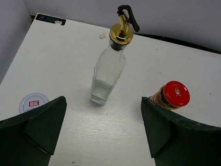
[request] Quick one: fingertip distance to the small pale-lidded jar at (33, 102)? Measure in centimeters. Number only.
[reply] 21.5
